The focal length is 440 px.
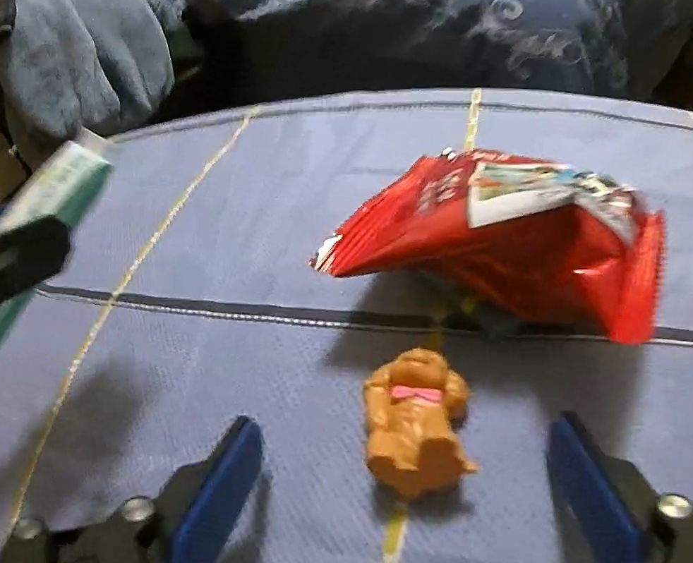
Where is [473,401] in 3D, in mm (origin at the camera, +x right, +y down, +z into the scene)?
(39, 37, 128)

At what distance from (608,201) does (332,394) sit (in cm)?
10.6

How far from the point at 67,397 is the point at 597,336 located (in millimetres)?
221

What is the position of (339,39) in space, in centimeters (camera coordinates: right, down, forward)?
(-1.7, -29.0, 46.2)

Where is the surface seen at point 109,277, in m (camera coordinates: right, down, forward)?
(-0.130, -0.004, 0.212)

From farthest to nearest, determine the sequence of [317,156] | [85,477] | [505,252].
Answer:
[317,156] → [85,477] → [505,252]

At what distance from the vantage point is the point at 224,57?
0.654 meters

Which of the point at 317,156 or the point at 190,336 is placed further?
the point at 317,156

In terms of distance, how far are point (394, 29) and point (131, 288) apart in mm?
374

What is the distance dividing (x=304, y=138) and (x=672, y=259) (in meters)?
0.213

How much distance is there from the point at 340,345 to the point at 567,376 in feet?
0.259

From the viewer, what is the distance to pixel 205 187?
0.808 feet

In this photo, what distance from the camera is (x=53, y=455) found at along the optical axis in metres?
0.146

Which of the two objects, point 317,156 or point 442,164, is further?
point 317,156

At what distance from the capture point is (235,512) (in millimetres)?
91

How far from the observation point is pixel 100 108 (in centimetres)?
51.8

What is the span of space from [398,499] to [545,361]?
2.57 inches

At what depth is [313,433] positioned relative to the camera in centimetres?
13.2

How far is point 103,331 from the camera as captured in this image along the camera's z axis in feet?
0.608

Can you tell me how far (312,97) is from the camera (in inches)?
22.06

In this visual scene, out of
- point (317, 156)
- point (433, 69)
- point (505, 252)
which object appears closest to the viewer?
point (505, 252)

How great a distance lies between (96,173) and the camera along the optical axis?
12.0 centimetres

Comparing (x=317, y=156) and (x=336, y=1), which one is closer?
(x=317, y=156)
